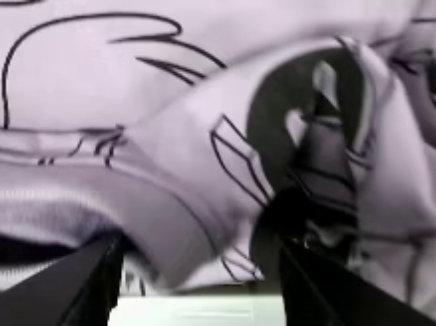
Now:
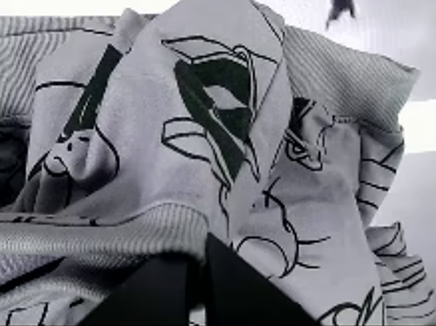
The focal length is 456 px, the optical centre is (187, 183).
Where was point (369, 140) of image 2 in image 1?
out of view
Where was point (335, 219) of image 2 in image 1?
out of view
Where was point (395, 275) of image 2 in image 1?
out of view
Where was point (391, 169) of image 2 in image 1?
out of view
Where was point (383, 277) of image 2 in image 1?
out of view
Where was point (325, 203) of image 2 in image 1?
out of view
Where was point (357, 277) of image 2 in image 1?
out of view
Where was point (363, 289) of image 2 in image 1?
out of view
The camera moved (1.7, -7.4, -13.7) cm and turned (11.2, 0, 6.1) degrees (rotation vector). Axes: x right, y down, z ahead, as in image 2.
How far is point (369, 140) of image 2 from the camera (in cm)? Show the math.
Same point in image 1: out of view, so can't triangulate
Depth ≈ 31.4 cm
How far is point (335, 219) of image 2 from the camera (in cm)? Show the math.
Same point in image 1: out of view, so can't triangulate
Depth ≈ 27.7 cm
